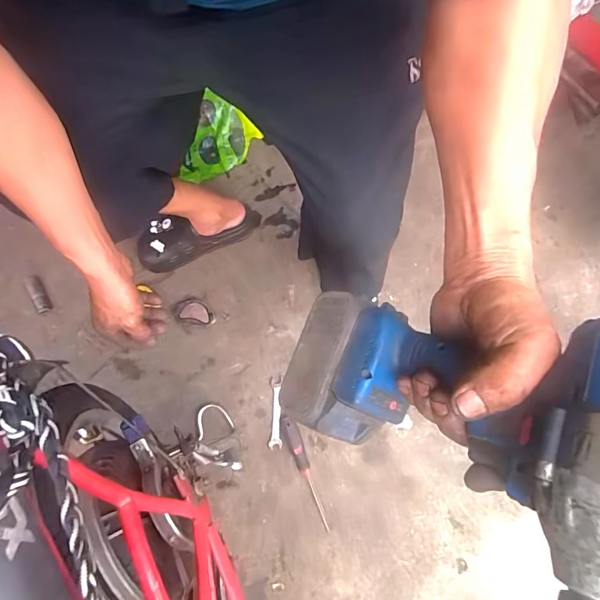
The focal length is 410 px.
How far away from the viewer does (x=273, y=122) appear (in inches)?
16.35

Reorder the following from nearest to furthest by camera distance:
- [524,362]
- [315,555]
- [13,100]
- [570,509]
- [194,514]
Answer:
[570,509]
[524,362]
[13,100]
[194,514]
[315,555]

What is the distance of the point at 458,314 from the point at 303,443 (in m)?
0.624

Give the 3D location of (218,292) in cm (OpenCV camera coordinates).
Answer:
(-17.6, -1.4, 88.1)

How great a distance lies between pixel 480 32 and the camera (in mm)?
246

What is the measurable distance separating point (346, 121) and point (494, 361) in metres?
0.270

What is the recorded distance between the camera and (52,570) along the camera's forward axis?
23.3 centimetres

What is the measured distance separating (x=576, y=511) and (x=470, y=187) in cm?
19.0

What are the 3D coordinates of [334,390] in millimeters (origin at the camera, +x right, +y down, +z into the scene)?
(25, 68, 299)

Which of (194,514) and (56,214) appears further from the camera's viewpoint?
(194,514)

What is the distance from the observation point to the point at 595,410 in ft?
0.579

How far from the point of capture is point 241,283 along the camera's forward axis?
897 mm

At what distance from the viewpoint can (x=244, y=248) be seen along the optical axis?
0.913 metres

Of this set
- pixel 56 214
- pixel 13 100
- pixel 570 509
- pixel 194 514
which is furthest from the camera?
pixel 194 514

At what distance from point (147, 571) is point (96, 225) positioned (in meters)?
0.330

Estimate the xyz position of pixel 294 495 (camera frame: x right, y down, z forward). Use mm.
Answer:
(-13, 393, 799)

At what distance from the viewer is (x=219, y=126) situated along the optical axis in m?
0.925

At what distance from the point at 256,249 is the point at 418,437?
52.7cm

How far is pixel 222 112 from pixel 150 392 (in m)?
0.620

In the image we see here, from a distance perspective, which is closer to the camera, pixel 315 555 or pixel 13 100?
pixel 13 100

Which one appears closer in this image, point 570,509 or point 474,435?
point 570,509

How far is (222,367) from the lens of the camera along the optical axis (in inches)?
32.82

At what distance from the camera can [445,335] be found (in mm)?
269
